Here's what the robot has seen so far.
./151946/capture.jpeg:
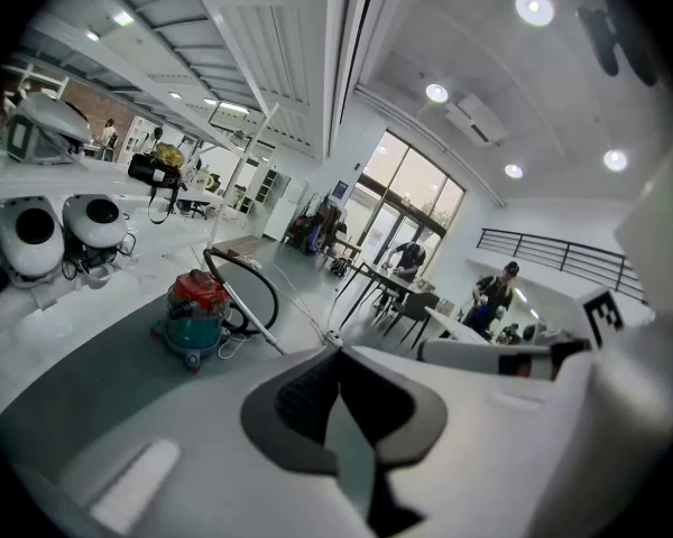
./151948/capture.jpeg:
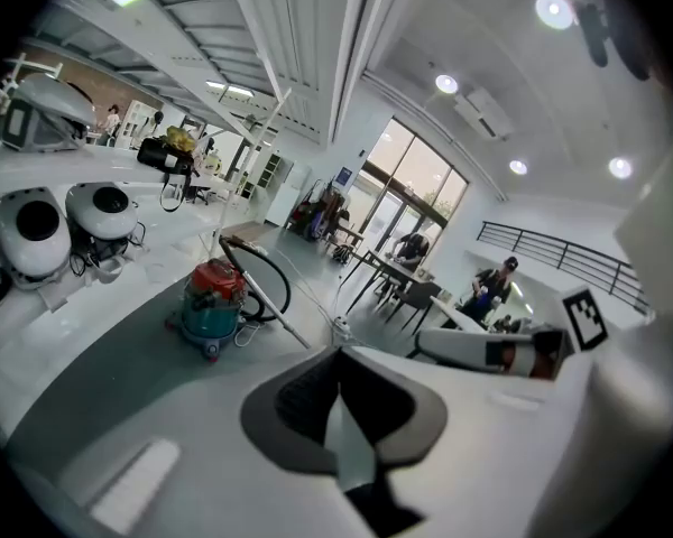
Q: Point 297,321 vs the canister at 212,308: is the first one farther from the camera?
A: yes
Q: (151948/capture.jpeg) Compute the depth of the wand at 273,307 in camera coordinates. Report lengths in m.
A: 0.89 metres from the camera.
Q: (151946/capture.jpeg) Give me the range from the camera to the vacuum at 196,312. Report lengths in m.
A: Roughly 0.61 metres.
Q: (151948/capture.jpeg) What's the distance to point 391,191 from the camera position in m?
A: 4.84 metres or so.
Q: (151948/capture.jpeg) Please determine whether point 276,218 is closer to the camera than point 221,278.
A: no
